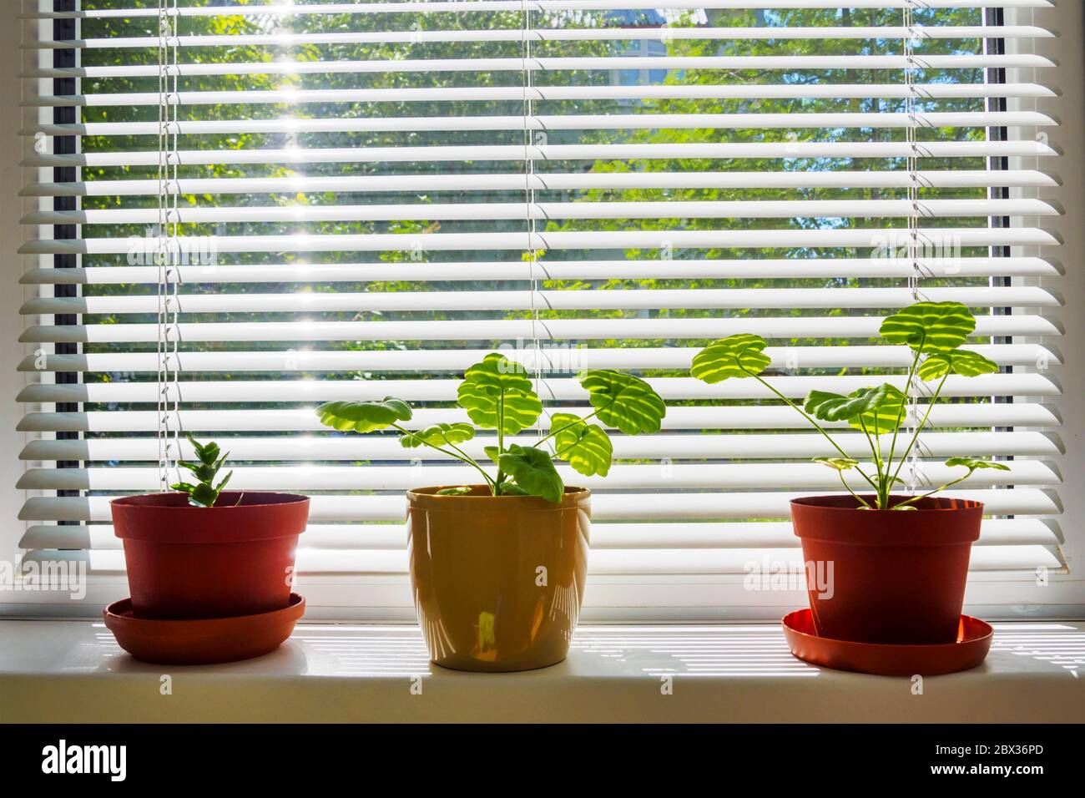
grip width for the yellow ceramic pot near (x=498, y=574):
11.4cm
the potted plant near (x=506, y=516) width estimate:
19.5cm
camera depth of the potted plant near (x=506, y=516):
69.2cm
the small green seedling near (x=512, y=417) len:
21.9cm
